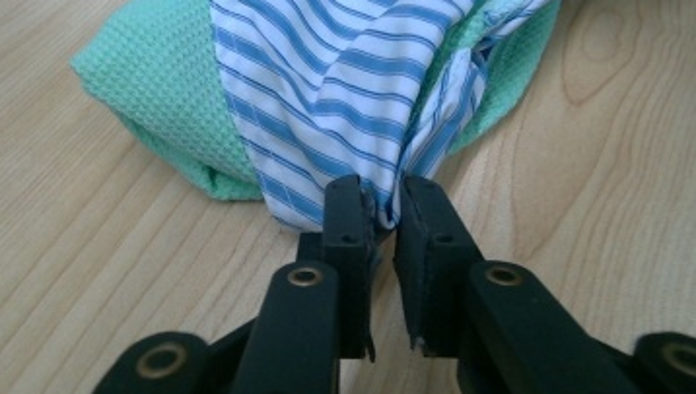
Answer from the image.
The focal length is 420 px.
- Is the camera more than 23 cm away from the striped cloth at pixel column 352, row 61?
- No.
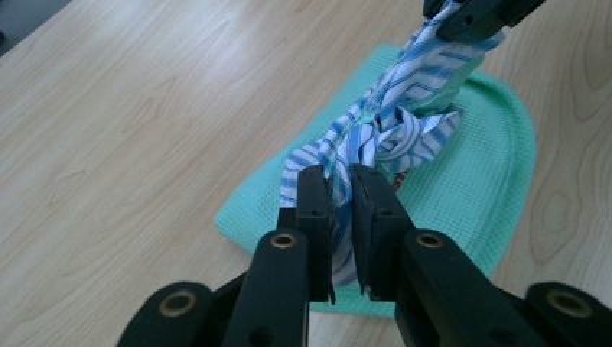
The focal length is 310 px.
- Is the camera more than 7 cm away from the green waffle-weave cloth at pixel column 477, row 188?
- Yes.
